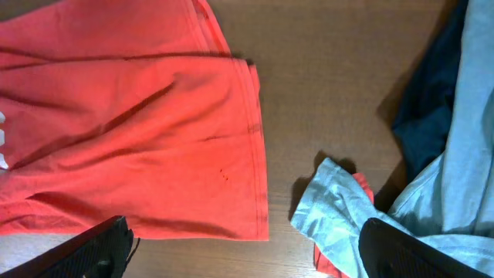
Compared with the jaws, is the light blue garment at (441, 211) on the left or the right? Going by the photo, right.
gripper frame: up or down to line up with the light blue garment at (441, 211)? The gripper should go down.
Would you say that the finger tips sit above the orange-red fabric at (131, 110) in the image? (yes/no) No.
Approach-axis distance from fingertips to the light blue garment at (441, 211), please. That'd be 6.3in.
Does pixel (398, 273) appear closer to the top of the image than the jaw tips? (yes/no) No.
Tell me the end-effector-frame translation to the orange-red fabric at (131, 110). Shift 6.2in to the left, 1.5in down and 10.1in forward.
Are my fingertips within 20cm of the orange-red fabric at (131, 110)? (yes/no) no
